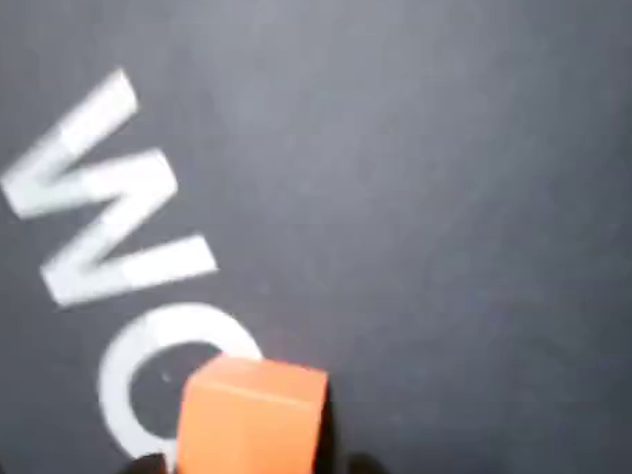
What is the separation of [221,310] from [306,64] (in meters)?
0.072

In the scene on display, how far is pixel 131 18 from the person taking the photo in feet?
0.454

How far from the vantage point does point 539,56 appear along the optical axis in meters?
0.133

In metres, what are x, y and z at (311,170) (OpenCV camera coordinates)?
(-0.001, -0.018, 0.135)

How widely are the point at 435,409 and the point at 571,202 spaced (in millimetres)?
66

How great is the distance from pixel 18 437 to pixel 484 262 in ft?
0.487

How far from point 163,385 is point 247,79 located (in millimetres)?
91

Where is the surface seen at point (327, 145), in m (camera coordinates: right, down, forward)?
(0.003, -0.025, 0.135)

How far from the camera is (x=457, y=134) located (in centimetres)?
13.4

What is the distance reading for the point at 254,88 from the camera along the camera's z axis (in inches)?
5.38

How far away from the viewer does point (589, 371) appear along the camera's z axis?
0.131m

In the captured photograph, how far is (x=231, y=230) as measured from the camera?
13.6 cm

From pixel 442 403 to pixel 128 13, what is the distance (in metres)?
0.140

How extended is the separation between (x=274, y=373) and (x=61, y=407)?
71mm

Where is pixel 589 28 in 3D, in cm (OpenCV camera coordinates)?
(7.0, -5.3, 13.3)

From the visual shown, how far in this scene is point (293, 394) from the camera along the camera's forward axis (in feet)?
0.363

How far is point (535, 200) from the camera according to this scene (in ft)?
0.435

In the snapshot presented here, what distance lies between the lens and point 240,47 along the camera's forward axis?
0.449 ft
